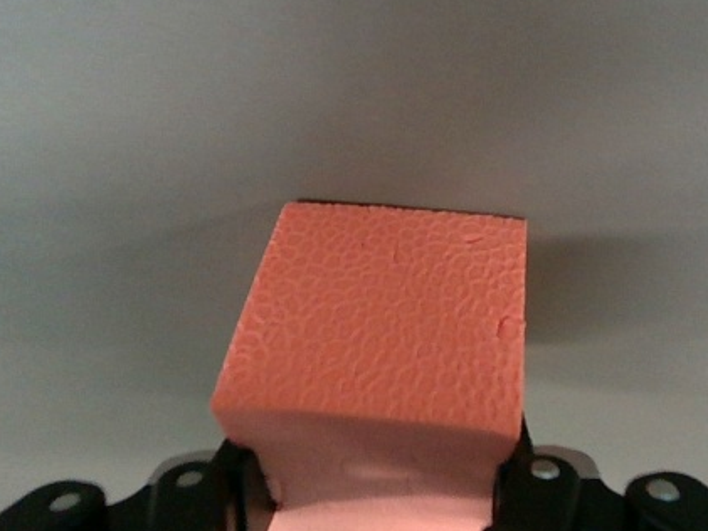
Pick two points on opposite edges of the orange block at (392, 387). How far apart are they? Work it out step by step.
Actual size ~ 5.8 cm
Endpoints: (222, 369), (521, 401)
Apparent size = sqrt((521 - 222)**2 + (401 - 369)**2) = 301 px
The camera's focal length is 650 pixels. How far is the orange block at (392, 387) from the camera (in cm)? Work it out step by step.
Distance from the camera = focal length * actual size / apparent size = 650 * 5.8 / 301 = 12.5 cm
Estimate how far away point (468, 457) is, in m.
0.12
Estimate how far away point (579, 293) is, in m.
0.18
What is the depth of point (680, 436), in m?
0.22
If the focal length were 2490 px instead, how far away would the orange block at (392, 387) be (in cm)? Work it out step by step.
Distance from the camera = focal length * actual size / apparent size = 2490 * 5.8 / 301 = 48.0 cm
